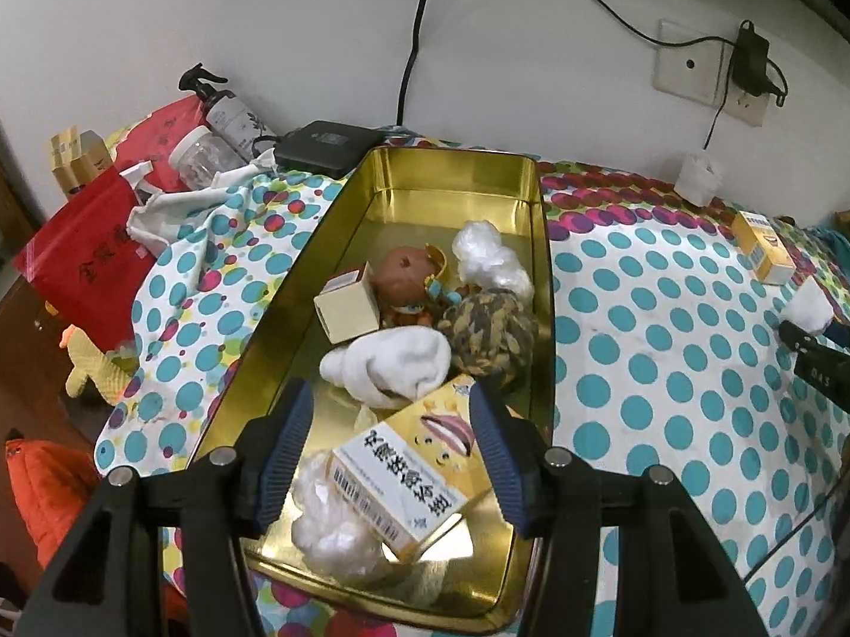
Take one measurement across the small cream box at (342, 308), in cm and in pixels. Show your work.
True span: about 3.3 cm
Opposite edges: (319, 318), (374, 296)
Apparent span = sqrt((374 - 319)^2 + (318 - 296)^2) = 59 px
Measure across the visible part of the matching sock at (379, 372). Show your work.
True span: about 6.0 cm
Opposite edges: (342, 388), (448, 344)
Apparent span = sqrt((448 - 342)^2 + (388 - 344)^2) = 115 px
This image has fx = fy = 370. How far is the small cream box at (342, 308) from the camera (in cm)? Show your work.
Depth = focal length * true span / apparent span = 370 * 3.3 / 59 = 20.7 cm
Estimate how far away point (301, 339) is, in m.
0.242
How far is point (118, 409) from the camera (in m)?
0.219
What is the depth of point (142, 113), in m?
0.545
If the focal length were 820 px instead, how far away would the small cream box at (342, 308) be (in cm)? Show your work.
Depth = focal length * true span / apparent span = 820 * 3.3 / 59 = 45.9 cm
